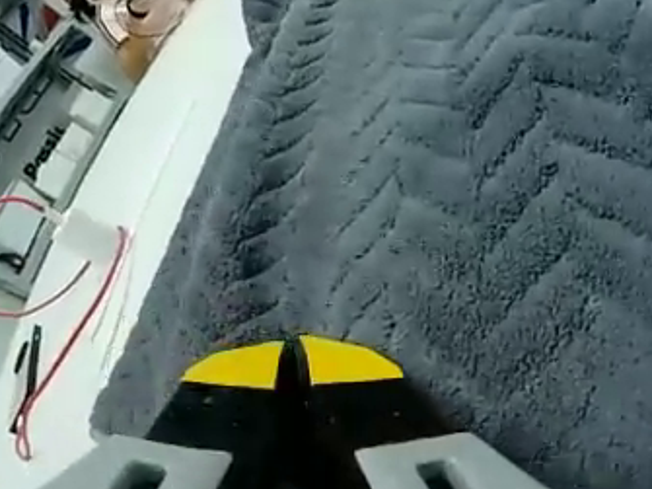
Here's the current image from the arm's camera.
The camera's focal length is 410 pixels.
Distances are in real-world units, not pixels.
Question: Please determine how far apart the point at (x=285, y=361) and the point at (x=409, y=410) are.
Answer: approximately 41 mm

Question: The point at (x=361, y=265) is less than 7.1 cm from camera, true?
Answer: no

